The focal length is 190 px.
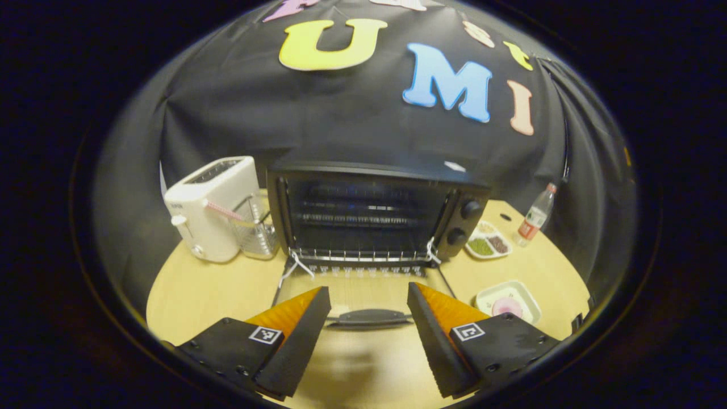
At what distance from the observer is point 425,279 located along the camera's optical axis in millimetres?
305

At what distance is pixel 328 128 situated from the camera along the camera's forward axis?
1.595 feet

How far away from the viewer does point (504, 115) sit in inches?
18.36

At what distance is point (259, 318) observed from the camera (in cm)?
7.8

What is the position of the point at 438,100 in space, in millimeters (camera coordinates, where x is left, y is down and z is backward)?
(-239, -392, -458)

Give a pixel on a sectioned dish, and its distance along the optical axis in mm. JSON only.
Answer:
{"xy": [488, 243], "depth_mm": 389}

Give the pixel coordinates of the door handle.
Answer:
[369,317]

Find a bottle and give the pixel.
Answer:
[534,215]

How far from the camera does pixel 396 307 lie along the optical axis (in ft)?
0.817

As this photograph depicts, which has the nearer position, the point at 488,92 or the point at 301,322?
the point at 301,322

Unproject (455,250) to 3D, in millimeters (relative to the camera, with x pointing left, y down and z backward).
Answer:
(-178, 95, -313)

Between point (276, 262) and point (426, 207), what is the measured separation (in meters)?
0.317

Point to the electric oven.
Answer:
(375, 215)

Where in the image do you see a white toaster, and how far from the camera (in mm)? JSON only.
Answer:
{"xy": [213, 207], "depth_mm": 216}

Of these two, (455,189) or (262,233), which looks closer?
(455,189)

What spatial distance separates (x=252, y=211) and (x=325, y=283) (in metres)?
0.231

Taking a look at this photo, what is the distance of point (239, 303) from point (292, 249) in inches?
6.00

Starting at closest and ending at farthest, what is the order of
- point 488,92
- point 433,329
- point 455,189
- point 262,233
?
point 433,329 → point 455,189 → point 262,233 → point 488,92

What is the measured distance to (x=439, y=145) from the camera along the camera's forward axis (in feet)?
1.796

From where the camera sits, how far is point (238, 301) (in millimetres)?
210

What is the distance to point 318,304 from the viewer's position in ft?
0.366

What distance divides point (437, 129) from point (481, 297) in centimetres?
55.5
